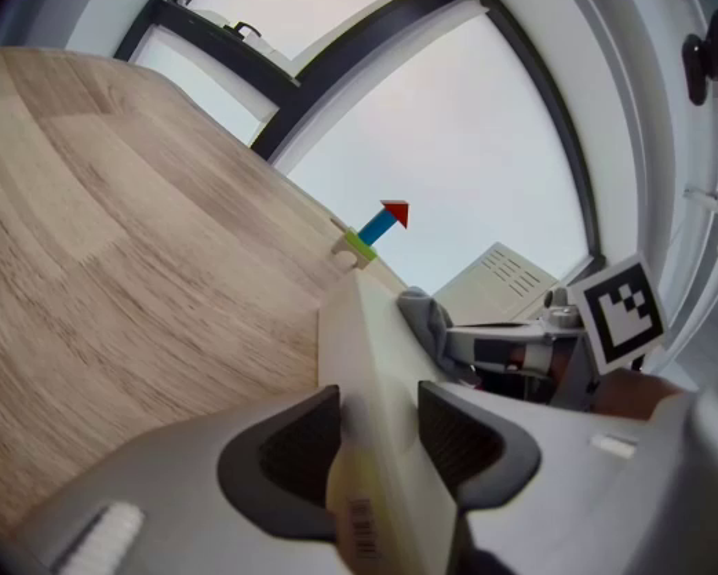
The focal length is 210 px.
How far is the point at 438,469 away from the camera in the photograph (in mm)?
74

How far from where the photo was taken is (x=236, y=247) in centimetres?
16.8

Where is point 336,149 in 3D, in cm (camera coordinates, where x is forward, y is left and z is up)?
(68.0, 8.6, 50.6)

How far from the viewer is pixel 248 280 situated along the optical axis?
6.16 inches

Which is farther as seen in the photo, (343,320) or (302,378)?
(343,320)

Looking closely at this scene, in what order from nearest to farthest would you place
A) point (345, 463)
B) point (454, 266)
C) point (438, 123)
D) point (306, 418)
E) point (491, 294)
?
point (306, 418)
point (345, 463)
point (491, 294)
point (438, 123)
point (454, 266)

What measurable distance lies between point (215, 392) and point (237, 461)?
63 mm

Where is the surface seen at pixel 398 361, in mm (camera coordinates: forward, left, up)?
(136, -27, -51)

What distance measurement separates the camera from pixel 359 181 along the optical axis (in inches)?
29.24

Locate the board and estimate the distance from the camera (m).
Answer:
(378, 378), 0.104 m

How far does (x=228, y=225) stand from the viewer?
17.6 centimetres

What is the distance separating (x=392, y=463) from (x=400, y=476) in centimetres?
1.2

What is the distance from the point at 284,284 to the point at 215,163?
0.209 meters

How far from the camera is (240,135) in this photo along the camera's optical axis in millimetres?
582

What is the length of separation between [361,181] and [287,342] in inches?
29.51

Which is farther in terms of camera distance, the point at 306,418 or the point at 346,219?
the point at 346,219

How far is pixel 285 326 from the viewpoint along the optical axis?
0.155 meters

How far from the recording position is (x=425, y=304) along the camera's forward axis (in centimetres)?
17.4
